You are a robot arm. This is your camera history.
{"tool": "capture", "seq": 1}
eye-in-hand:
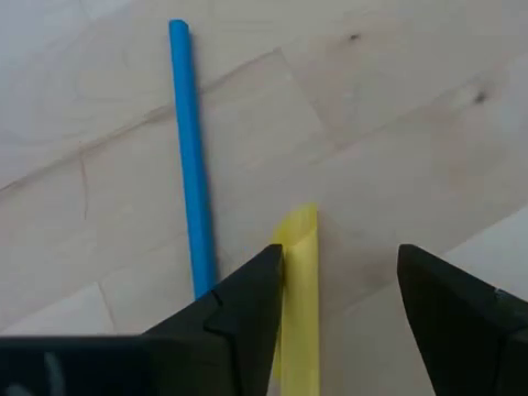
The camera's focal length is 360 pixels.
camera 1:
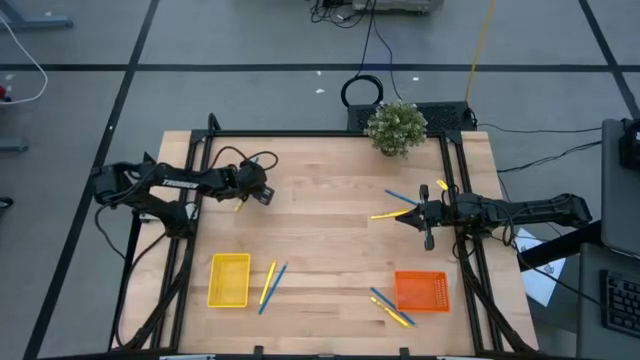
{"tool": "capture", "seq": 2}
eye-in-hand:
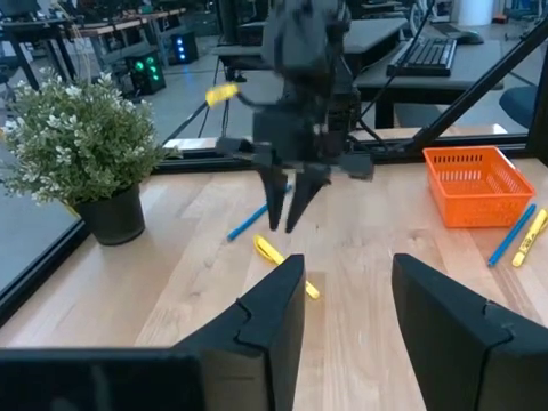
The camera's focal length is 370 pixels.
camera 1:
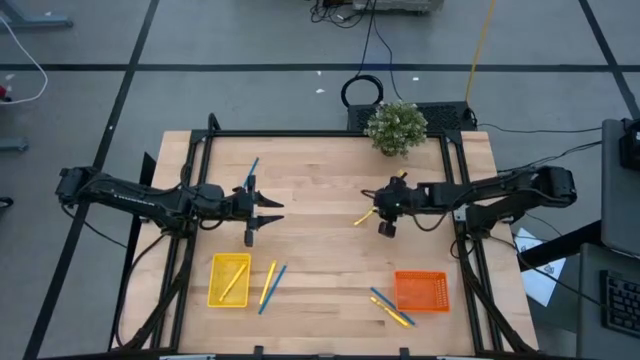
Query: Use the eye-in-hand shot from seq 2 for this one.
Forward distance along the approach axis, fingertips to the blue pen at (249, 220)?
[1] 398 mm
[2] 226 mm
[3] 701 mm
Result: 1
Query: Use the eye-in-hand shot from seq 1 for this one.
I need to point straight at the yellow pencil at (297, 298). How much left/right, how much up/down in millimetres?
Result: 14 mm left, 10 mm down
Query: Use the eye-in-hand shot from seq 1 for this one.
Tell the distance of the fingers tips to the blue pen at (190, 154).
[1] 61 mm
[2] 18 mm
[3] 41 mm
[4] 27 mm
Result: 1
